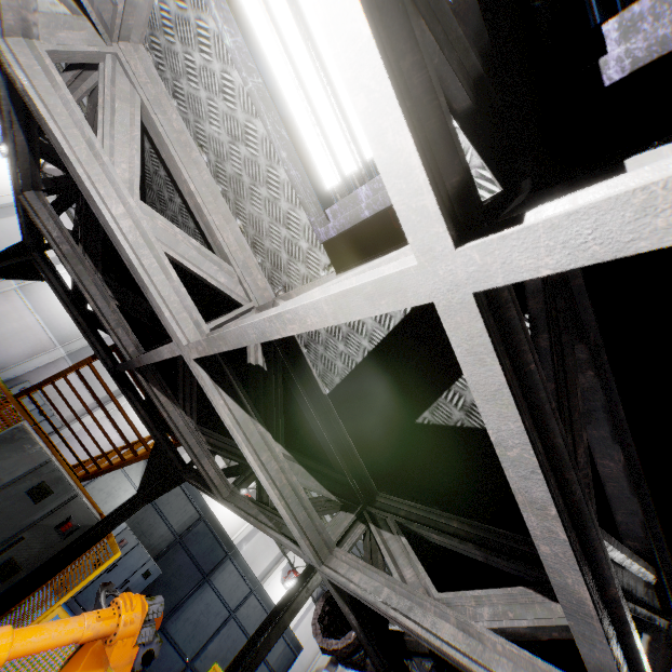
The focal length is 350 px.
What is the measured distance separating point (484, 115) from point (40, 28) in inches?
105

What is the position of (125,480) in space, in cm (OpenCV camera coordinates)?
(-1118, 769, 1850)

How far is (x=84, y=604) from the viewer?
10523 millimetres

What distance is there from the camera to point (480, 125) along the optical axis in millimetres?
967

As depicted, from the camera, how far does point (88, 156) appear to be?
2.11 m

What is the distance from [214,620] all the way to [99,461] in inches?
384

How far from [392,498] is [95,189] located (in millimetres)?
3156

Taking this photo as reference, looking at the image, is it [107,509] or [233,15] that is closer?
[233,15]

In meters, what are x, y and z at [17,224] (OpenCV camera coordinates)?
(-16.94, -5.96, 18.54)

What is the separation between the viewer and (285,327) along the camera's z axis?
1341 millimetres

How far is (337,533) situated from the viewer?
2885 mm

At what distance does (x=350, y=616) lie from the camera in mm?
2829

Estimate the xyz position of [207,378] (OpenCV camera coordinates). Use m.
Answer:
(-0.87, 0.29, 2.35)

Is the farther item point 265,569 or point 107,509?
point 265,569

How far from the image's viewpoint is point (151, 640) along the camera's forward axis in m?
2.55

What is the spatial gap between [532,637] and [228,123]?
339 cm

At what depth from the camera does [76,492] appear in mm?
5561

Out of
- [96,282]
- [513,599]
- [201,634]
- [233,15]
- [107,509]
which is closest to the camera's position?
[233,15]

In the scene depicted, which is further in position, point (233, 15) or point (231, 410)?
point (231, 410)

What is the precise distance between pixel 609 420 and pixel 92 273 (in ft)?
14.8

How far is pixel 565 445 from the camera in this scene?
99cm

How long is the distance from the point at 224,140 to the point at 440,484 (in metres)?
2.82

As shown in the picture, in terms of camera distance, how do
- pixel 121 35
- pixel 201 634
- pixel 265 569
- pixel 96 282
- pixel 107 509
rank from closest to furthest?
pixel 121 35 < pixel 96 282 < pixel 201 634 < pixel 107 509 < pixel 265 569
